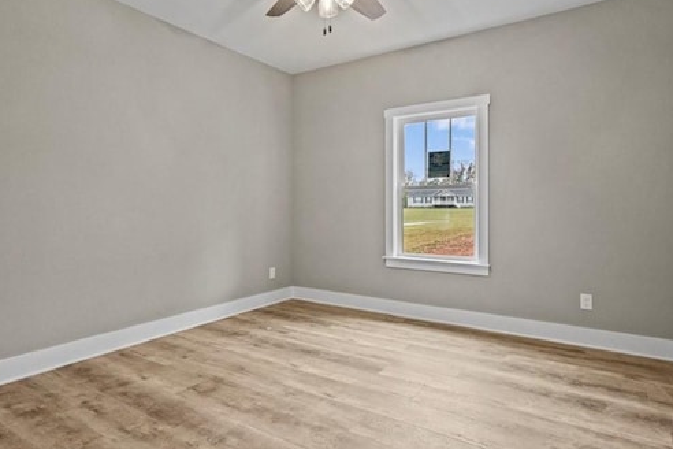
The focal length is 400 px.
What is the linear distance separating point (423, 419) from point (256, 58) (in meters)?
3.89

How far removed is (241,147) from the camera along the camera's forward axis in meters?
4.34

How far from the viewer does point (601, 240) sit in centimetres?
319

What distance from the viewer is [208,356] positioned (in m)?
3.14

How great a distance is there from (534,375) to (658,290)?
1225 mm

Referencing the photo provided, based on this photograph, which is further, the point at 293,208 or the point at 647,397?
the point at 293,208

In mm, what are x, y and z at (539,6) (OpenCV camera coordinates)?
(1674, -1799, 3180)

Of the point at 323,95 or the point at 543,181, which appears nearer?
the point at 543,181

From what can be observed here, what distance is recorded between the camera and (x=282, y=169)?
4.88 metres

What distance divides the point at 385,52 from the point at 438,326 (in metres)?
2.89

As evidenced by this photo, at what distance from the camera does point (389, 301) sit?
4320 millimetres

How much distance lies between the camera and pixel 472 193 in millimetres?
3875

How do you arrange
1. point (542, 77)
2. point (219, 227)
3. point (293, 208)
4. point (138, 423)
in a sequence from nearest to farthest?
point (138, 423) < point (542, 77) < point (219, 227) < point (293, 208)

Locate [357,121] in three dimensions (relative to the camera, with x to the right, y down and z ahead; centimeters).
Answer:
(24, -119, 448)

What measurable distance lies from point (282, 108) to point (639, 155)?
3.62 meters

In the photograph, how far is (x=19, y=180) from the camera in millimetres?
2694

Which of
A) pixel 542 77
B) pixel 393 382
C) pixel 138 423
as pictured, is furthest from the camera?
pixel 542 77

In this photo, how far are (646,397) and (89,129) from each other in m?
4.21

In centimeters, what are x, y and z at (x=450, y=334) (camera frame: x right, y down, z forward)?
(103, 98, 361)

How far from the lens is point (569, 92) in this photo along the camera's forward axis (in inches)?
128

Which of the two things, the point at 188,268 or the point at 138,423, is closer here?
the point at 138,423

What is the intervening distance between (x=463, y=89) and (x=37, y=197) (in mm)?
3635

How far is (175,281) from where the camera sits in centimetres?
373
